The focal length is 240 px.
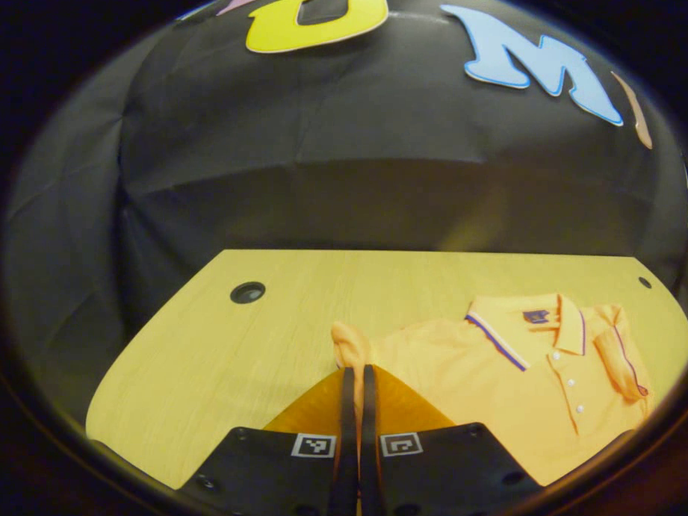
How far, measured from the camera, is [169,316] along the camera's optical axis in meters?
0.274

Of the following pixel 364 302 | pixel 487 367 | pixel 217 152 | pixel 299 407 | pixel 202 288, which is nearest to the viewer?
pixel 299 407

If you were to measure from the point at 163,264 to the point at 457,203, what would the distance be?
0.782m

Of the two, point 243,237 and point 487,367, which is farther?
point 243,237

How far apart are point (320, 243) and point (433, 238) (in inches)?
8.25

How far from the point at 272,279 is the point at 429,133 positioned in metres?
0.366

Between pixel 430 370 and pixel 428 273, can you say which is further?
pixel 428 273

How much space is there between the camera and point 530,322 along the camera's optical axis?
21.8cm

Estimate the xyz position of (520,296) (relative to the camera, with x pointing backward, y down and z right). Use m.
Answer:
(-0.280, 0.063, 0.260)

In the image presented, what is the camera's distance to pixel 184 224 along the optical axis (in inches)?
19.32

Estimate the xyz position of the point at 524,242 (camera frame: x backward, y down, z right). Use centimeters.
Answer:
(-37.0, -3.8, 35.2)

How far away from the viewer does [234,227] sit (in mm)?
470

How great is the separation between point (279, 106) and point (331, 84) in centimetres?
10.1

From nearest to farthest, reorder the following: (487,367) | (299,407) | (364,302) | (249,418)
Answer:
(299,407), (249,418), (487,367), (364,302)

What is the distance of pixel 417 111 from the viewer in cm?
30.3

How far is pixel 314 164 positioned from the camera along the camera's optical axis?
0.373 m

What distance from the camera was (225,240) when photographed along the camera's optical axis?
19.31 inches

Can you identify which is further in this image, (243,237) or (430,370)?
(243,237)

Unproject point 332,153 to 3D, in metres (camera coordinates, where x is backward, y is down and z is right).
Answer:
(-0.359, -0.195, -0.021)

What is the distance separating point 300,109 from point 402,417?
458 millimetres

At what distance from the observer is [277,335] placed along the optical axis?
0.254m

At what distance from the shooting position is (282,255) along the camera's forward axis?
17.09 inches

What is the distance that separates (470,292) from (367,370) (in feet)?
0.790
